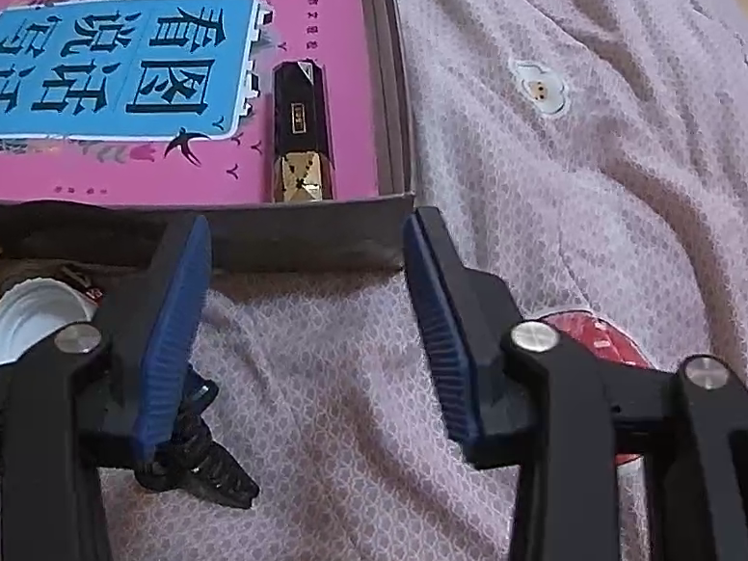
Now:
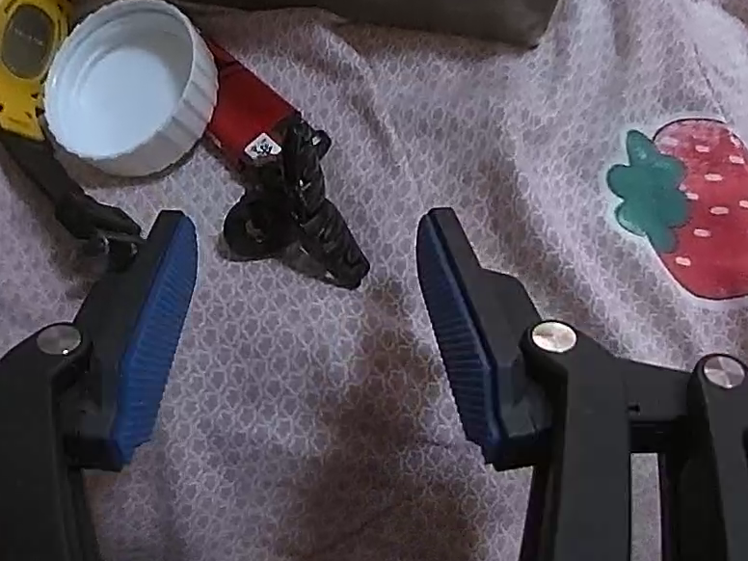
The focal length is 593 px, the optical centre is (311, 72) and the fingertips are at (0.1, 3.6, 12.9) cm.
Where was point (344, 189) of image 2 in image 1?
[232, 428]
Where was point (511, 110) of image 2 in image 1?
[366, 349]
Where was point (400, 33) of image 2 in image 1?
[273, 277]
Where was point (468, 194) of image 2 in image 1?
[337, 423]
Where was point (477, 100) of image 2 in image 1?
[338, 343]
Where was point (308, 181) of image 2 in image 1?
[193, 435]
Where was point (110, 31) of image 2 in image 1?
[26, 302]
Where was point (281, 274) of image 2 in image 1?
[187, 502]
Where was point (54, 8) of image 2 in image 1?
out of view
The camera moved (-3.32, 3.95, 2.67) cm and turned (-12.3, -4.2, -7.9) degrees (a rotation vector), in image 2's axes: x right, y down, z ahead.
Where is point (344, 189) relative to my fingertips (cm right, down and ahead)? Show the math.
In image 1: (232, 428)
Lens distortion: too large to triangulate
Estimated depth ≈ 15.4 cm
Right of the camera = (x - centre x) * depth / focal length = (344 - 311) * 15.4 / 593 = 0.9 cm
Down from the camera = (y - centre y) * depth / focal length = (189 - 72) * 15.4 / 593 = 3.0 cm
From the fingertips = (right, down, depth) - fingertips = (0.9, 3.0, 15.4) - (0.1, 3.6, 12.9) = (0.8, -0.6, 2.5) cm
Between the fingers? no
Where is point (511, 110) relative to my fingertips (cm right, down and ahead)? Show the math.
In image 1: (366, 349)
Lens distortion: large, but it has little effect on this depth
Corrected for the turn = (366, 349) rotated by (12.3, 4.2, 7.9) degrees = (377, 215)
Disparity in x = 377 - 511 = -134 px
Pixels from centre = 377 - 311 = 66 px
Depth = (focal length * move right - pixels from centre * move ahead) / disparity = (593 * (-3.32) - 66 * 2.67) / (-134) = (-1968.76 - 176.22) / (-134) = -2144.98 / (-134) = 16.0 cm
Right of the camera ≈ 5.6 cm
Down from the camera ≈ 1.1 cm
From the fingertips = (right, down, depth) - fingertips = (5.6, 1.1, 16.0) - (0.1, 3.6, 12.9) = (5.5, -2.5, 3.1) cm
Between the fingers? no
